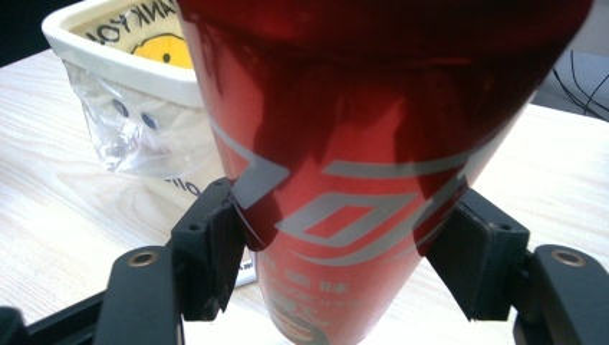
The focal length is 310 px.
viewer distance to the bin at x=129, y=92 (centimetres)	17.8
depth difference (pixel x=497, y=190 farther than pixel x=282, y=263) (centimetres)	22.4
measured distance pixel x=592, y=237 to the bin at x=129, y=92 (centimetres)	36.6
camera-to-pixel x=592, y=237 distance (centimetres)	26.1
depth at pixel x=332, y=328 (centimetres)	9.2
